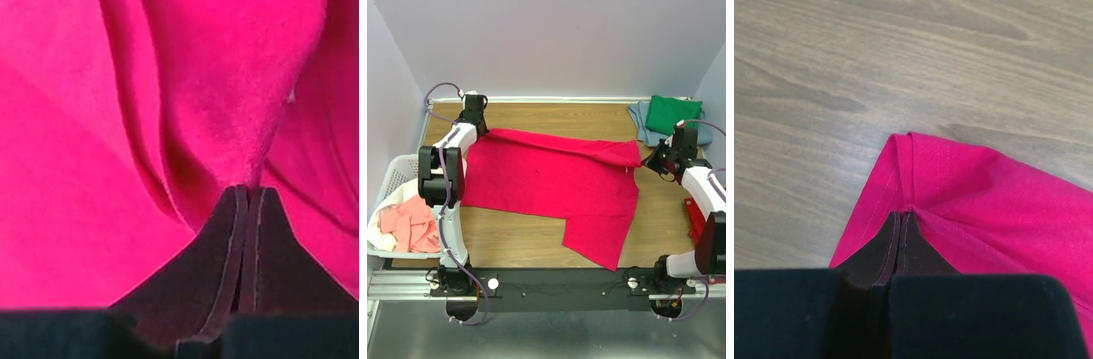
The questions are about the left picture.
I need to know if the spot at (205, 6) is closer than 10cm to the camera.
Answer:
no
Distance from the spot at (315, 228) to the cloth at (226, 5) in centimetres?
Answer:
9.6
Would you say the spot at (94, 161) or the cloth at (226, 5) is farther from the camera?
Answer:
spot at (94, 161)
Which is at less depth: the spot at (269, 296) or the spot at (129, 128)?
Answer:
spot at (269, 296)
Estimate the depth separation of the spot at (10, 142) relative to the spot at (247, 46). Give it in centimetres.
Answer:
11.5
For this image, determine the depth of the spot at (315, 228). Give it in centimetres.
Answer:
25.3
